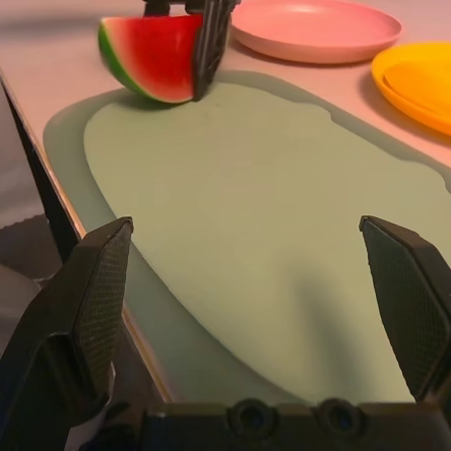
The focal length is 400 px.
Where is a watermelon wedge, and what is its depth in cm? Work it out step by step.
Pixel: (145, 52)
Opposite edges: (150, 17), (150, 98)
Size in pixels = 98 - 17 = 81 px
True size ~ 5.8 cm
Distance = focal length * true size / size in pixels = 400 * 5.8 / 81 = 28.6 cm
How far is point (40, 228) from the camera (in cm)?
113.0
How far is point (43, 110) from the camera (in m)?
0.30
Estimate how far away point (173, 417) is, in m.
0.06
